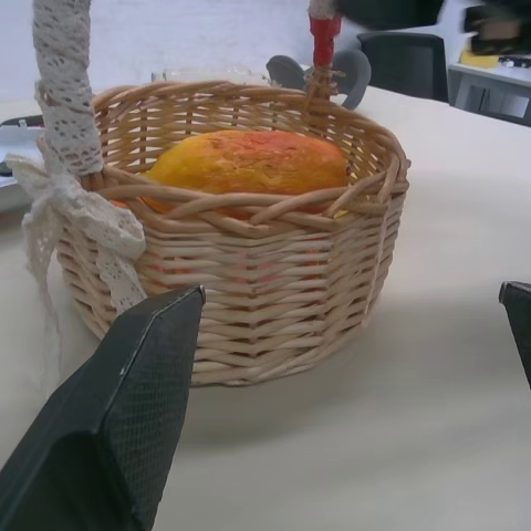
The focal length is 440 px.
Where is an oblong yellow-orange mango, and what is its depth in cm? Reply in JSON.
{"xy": [247, 165], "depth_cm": 23.3}
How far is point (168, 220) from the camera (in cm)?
16.3
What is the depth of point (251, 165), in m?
0.233
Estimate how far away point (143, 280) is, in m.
0.180
